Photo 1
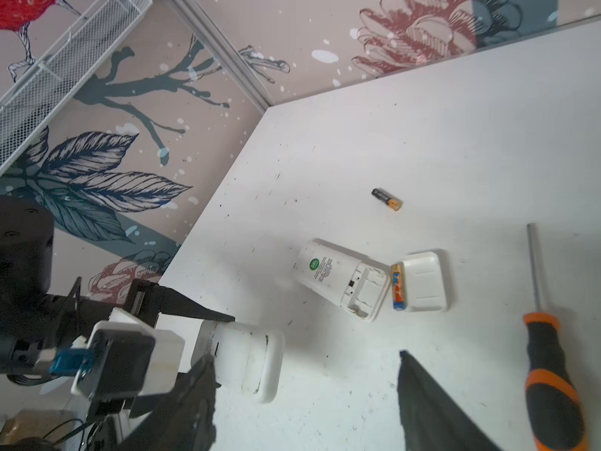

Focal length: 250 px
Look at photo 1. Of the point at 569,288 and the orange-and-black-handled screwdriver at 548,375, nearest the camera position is the orange-and-black-handled screwdriver at 548,375.
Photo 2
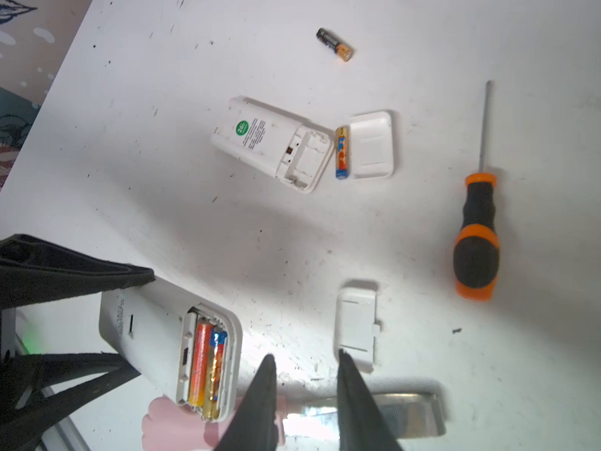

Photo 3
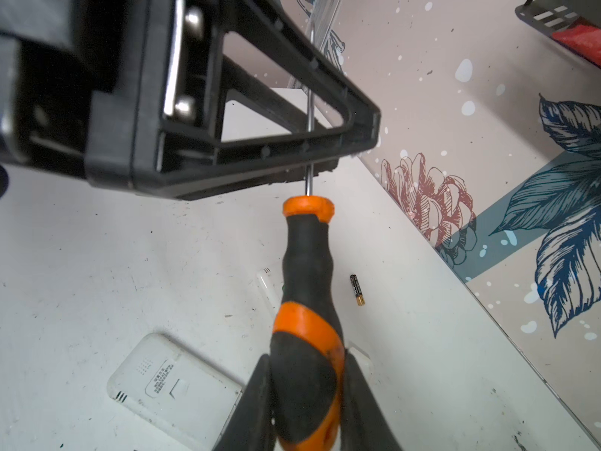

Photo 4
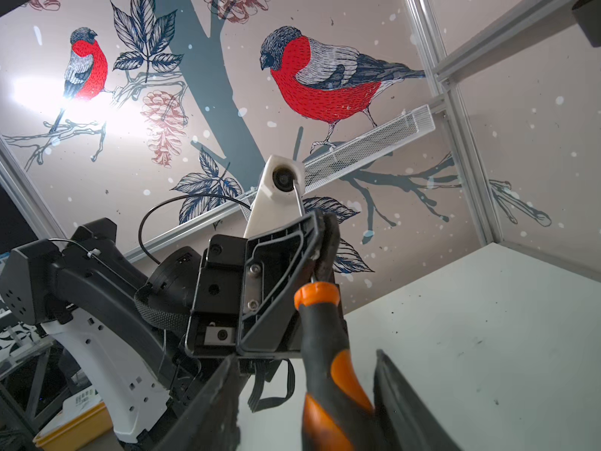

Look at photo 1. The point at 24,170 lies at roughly 501mm from the camera.
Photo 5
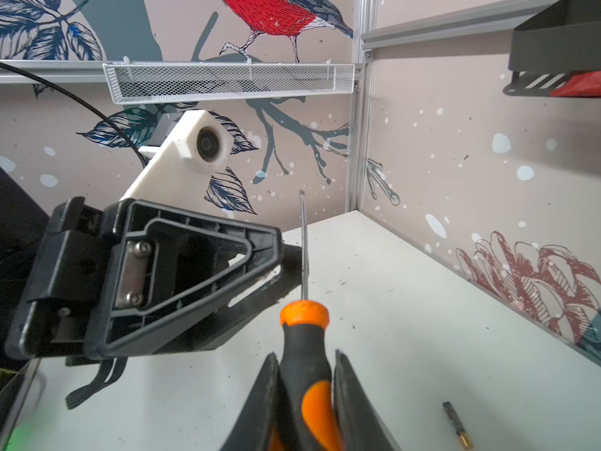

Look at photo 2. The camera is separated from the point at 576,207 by 161mm.
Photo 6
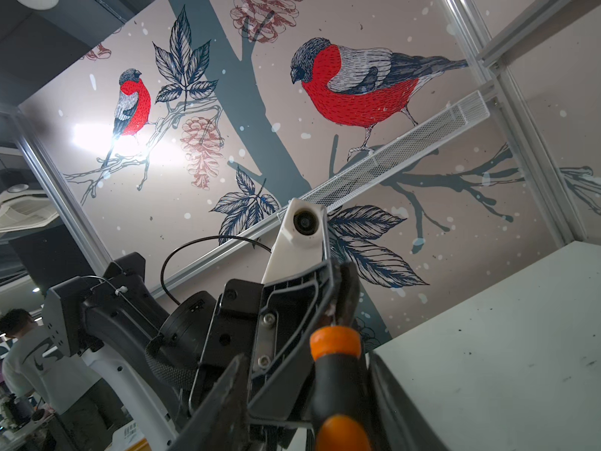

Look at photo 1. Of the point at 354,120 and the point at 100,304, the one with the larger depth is the point at 354,120.
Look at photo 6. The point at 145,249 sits 690mm from the camera.
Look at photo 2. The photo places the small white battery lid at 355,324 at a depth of 200mm.
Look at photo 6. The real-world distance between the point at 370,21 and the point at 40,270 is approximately 1027mm.
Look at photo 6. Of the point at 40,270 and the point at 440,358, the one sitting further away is the point at 40,270.
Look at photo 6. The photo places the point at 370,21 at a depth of 571mm.
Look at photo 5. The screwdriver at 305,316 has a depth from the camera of 92mm.
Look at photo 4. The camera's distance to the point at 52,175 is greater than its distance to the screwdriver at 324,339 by 558mm.
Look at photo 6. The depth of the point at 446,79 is 567mm.
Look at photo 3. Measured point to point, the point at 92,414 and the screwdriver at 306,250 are 257mm apart.
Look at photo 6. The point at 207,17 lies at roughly 608mm from the camera.
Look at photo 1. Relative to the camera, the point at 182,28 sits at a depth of 615mm.
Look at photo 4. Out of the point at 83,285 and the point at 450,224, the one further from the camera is the point at 450,224.
